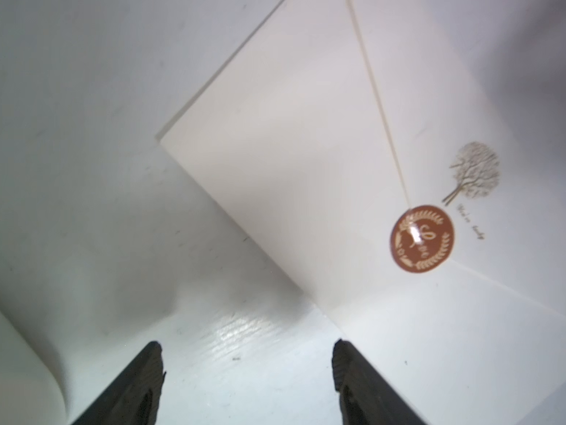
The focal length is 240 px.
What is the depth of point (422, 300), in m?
0.113
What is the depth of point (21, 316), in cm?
10.7
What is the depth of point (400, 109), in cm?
9.7
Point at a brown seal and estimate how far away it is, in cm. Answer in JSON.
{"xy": [424, 229], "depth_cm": 10.7}
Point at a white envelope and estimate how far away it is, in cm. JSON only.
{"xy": [474, 340], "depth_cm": 11.8}
